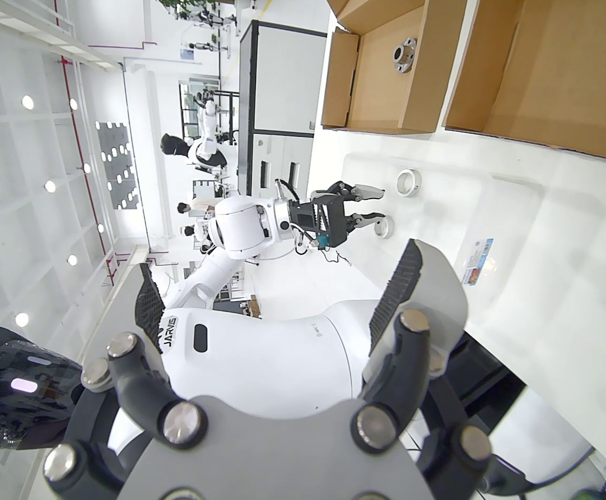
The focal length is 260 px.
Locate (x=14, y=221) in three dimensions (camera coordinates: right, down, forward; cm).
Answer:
(-409.1, -40.3, 311.7)

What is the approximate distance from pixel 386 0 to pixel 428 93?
214mm

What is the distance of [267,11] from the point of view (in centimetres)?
321.4

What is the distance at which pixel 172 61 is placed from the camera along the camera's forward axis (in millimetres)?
4525

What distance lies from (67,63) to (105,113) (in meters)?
1.01

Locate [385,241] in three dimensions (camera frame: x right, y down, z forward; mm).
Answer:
(168, -17, 557)

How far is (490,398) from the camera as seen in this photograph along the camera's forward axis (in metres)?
0.69

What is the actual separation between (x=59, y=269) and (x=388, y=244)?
5644 millimetres

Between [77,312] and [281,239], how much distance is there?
5.85 m

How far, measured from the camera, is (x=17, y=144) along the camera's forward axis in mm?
3134

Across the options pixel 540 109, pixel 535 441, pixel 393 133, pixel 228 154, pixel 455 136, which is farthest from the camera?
pixel 228 154

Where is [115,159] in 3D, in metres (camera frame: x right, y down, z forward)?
(-3.916, -1.878, 4.920)

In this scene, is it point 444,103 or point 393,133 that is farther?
point 393,133

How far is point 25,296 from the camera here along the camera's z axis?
10.647 ft

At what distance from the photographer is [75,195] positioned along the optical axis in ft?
14.66

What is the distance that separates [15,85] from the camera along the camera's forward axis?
9.911ft

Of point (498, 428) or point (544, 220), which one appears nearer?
point (544, 220)

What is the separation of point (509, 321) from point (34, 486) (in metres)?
4.88

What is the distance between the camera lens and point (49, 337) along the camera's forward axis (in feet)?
11.98

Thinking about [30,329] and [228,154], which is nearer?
[228,154]

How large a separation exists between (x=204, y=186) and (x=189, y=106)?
157.5cm

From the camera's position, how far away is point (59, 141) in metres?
4.05

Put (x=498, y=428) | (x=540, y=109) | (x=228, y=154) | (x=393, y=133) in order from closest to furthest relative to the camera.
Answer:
1. (x=540, y=109)
2. (x=393, y=133)
3. (x=498, y=428)
4. (x=228, y=154)
